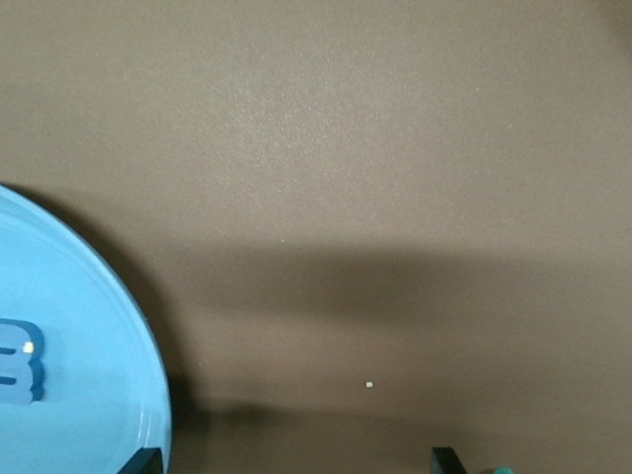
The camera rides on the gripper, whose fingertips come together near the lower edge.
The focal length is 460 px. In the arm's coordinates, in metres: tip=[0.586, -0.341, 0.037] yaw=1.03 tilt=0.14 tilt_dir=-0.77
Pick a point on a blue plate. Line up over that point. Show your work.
Blue plate: pixel (79, 294)
Going straight down, the gripper lands at: (306, 401)
Error right in the image ≈ -0.095 m
Error up in the image ≈ 0.053 m
Image right, in the arm's axes = (cos(yaw), sin(yaw)) = (cos(1.03), sin(1.03)) = (0.515, 0.857)
Image up, in the arm's axes = (-sin(yaw), cos(yaw)) = (-0.857, 0.515)
Move = error right · image right + error up · image up = -0.095 · (0.515, 0.857) + 0.053 · (-0.857, 0.515) = (-0.094, -0.054) m
Target = tip + move = (0.586, -0.341) + (-0.094, -0.054) = (0.492, -0.395) m
Distance to move = √((-0.094)² + (-0.054)²) = 0.108 m
Lined up before the move (within 0.02 m)? 0.108 ≥ 0.02, so no
